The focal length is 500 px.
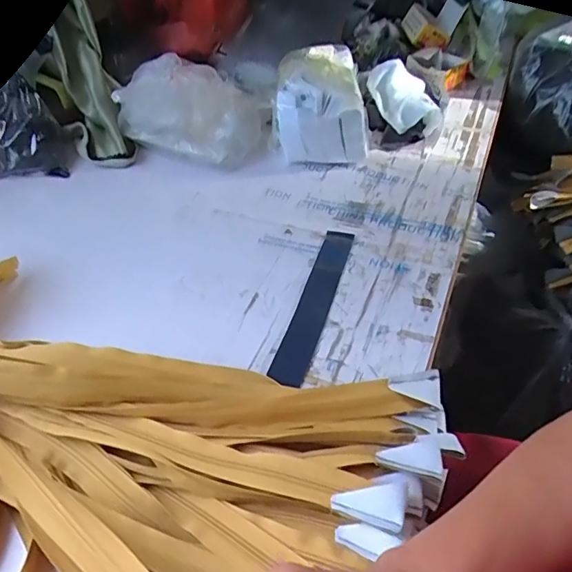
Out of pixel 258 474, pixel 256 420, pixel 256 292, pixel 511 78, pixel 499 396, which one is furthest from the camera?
pixel 511 78

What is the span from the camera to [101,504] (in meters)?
0.41

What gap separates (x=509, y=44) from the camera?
2.905ft

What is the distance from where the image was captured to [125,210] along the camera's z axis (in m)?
0.76

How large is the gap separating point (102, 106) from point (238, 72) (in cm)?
25.6

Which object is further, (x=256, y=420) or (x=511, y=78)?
(x=511, y=78)

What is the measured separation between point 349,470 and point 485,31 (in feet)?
2.93

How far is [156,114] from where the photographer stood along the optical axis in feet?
2.55

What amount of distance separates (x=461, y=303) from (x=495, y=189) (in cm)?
21.9

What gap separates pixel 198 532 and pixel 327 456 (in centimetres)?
11.4

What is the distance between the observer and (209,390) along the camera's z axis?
486 mm

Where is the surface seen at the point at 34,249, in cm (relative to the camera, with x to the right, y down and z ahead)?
(-37.2, -5.4, 74.6)

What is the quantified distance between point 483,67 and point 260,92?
41.2 centimetres

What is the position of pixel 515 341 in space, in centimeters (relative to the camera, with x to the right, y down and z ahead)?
(38.1, 9.2, 83.5)

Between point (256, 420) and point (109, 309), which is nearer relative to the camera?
point (256, 420)

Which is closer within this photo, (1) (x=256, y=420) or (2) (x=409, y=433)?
(2) (x=409, y=433)

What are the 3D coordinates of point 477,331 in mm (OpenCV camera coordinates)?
(325, 78, 854)

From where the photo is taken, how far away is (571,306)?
0.78 m

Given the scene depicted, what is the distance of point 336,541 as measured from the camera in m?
0.35

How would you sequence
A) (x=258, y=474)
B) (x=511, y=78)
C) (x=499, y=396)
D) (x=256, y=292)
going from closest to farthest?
(x=258, y=474) < (x=256, y=292) < (x=499, y=396) < (x=511, y=78)

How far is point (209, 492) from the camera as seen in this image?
0.41 metres

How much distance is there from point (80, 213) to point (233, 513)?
54.5 cm

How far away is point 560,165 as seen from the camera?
89.2cm
